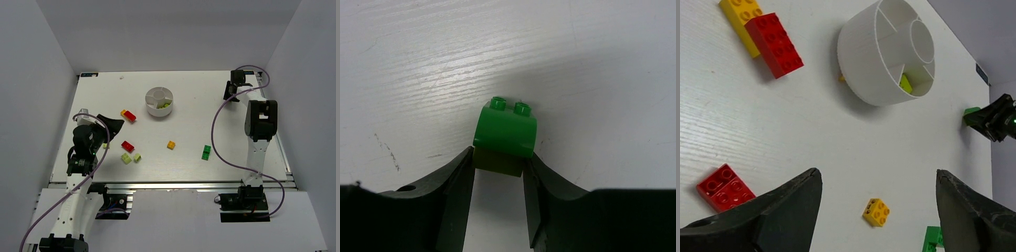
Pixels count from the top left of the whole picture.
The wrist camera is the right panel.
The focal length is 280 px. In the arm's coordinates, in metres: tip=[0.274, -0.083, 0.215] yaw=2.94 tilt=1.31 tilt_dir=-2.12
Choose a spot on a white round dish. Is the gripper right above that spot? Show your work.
White round dish: at (867, 58)
Spot straight below the gripper: (731, 192)
Gap right in the picture ≈ 0.118 m
Gap up in the picture ≈ 0.176 m
Picture right, in the arm's axes = (cos(yaw), sin(yaw)) = (cos(2.94), sin(2.94)) = (-0.980, 0.200)
Picture up, in the arm's axes = (-sin(yaw), cos(yaw)) = (-0.200, -0.980)
Move = gap right · picture right + gap up · picture up = 0.118 · (-0.980, 0.200) + 0.176 · (-0.200, -0.980) = (-0.151, -0.149) m
Goal = tip + move = (0.274, -0.083) + (-0.151, -0.149) = (0.123, -0.232) m
Distance to move = √((-0.151)² + (-0.149)²) = 0.212 m
Lined up (within 0.02 m)? 0.212 ≥ 0.02, so no
